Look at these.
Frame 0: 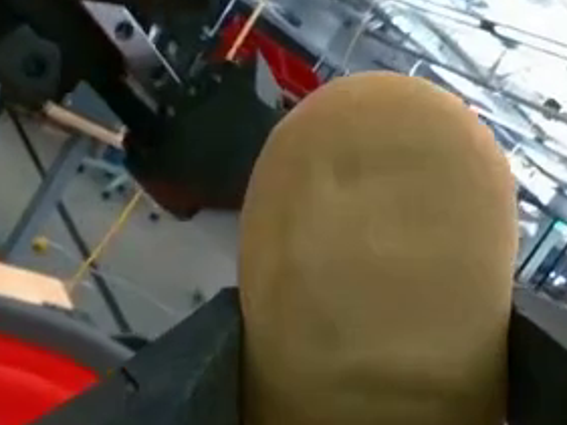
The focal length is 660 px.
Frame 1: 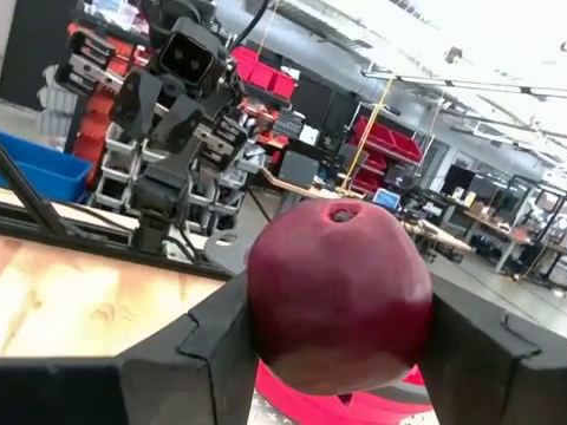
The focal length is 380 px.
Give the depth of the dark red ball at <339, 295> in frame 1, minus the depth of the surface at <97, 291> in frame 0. -2.91m
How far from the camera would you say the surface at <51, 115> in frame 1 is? ~2.43m
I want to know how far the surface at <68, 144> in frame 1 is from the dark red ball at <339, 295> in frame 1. ~2.79m
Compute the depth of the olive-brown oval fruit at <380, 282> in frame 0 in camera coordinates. ~0.09m
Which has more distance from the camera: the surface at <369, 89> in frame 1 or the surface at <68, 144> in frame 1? the surface at <369, 89> in frame 1
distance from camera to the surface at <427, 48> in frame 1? ~4.85m
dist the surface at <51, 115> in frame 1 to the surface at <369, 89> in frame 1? ~4.07m
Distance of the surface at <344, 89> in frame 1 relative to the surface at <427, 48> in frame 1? ~1.16m
